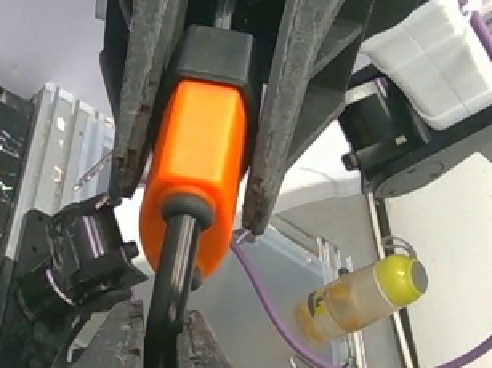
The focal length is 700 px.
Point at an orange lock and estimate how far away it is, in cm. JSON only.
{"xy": [204, 130], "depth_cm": 14.4}
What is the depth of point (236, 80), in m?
0.149
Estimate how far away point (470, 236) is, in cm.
274.5
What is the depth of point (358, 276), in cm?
91.0
